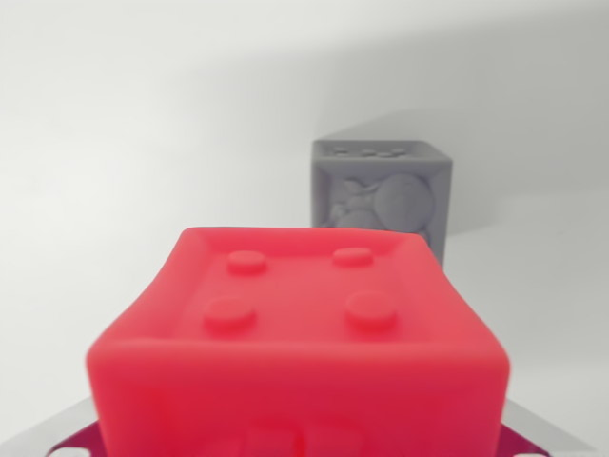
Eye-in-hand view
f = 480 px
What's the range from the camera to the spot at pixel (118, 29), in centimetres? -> 22.0 cm
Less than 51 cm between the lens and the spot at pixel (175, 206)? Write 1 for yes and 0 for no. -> 1
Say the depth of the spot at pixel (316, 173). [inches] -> 7.2 in
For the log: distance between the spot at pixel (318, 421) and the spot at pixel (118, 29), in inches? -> 8.4 in
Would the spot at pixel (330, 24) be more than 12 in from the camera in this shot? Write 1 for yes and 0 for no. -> 0
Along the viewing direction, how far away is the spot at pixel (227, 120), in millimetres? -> 231 mm
